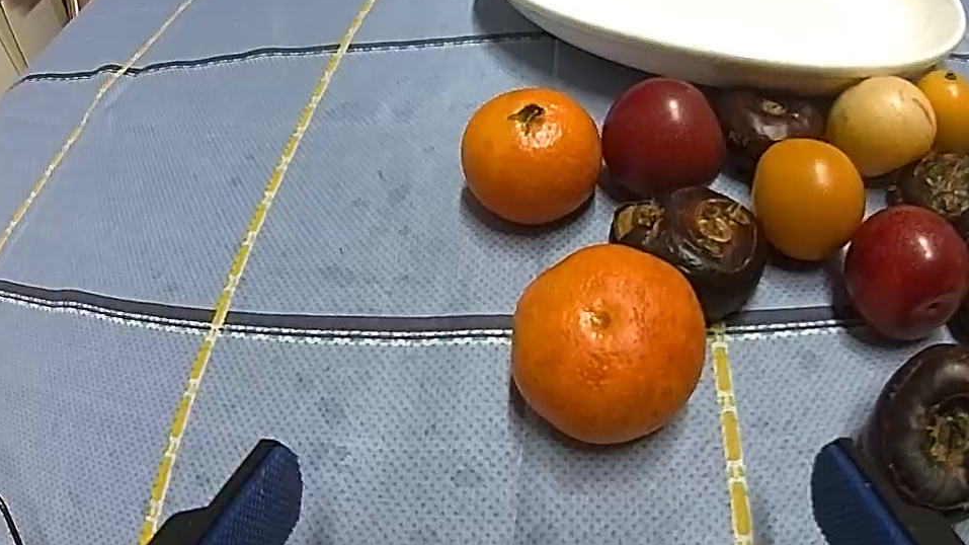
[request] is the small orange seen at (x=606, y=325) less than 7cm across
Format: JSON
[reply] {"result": true}
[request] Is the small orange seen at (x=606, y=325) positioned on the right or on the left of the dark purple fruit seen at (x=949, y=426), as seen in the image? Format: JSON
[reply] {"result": "left"}
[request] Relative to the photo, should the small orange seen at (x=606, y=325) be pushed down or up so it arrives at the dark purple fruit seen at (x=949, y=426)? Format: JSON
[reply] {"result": "down"}
